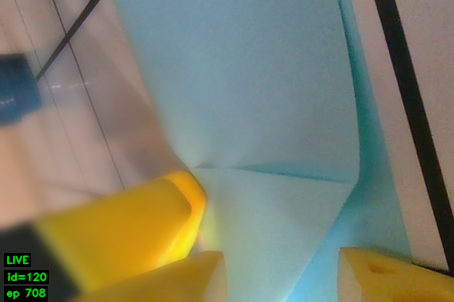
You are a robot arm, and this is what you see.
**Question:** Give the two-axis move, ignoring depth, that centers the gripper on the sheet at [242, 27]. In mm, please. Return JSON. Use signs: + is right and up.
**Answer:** {"right_mm": -9, "up_mm": 49}

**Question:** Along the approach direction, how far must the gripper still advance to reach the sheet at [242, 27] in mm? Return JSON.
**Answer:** {"value_mm": 32}

